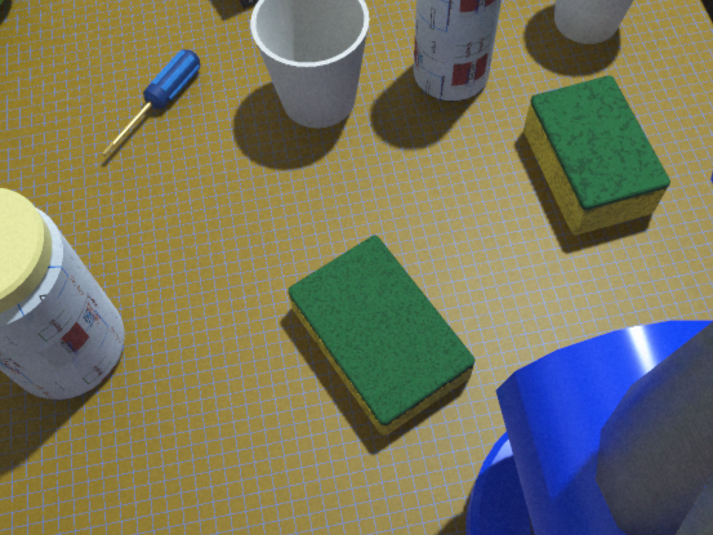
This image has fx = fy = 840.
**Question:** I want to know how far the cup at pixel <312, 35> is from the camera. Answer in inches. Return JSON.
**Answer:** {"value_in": 22.5}

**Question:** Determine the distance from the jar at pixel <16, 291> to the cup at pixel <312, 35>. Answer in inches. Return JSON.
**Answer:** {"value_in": 11.1}

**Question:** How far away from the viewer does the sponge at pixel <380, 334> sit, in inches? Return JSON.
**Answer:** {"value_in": 19.0}

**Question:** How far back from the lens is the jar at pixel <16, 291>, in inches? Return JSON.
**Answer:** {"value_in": 15.2}

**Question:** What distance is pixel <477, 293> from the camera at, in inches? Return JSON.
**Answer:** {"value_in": 20.5}

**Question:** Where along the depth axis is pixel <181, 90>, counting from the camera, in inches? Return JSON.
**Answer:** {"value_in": 23.5}

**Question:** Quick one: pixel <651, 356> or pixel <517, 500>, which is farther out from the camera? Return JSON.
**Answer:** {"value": "pixel <517, 500>"}

